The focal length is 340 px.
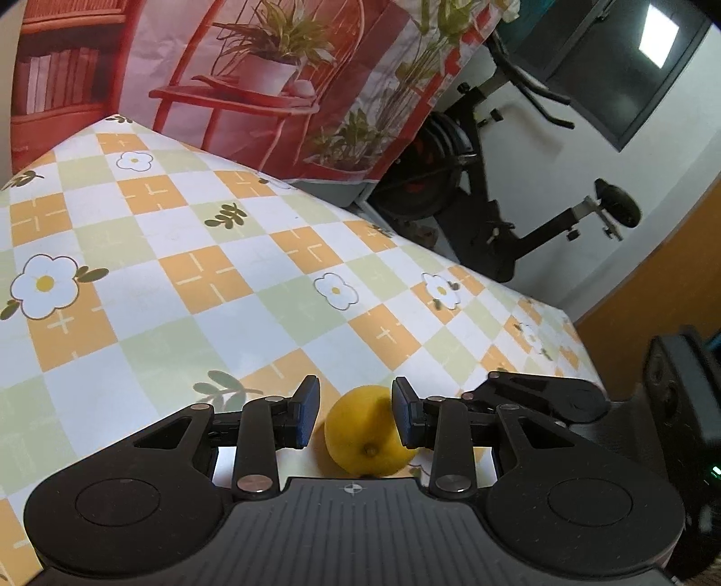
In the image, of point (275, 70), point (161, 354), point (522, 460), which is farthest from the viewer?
point (275, 70)

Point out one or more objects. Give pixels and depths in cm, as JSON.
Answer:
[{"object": "printed backdrop", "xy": [271, 81], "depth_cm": 60.5}, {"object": "exercise bike", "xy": [483, 196], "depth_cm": 114.2}, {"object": "yellow lemon", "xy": [367, 430], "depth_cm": 14.9}, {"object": "checkered floral tablecloth", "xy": [203, 279], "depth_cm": 22.9}]

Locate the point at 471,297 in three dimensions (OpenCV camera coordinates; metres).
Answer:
(0.153, -0.009, 0.423)

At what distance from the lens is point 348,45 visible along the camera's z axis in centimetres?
63.4

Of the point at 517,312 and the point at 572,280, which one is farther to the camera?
the point at 572,280

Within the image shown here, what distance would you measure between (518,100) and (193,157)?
1422 millimetres

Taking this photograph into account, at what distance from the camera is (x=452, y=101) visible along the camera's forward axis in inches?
43.23

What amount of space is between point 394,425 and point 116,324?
0.564 ft

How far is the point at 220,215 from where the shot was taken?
0.281 metres

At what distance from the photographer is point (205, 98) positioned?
0.540 m

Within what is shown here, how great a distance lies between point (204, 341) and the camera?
0.655 feet

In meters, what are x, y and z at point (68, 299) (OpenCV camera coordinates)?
(-0.181, -0.004, 0.158)

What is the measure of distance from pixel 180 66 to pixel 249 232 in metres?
0.458

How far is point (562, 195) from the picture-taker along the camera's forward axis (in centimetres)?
116.2

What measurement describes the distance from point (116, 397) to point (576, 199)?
152.2 cm

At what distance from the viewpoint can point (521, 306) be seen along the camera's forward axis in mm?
499

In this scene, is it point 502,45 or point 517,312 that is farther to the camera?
point 502,45

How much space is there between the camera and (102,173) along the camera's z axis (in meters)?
0.233
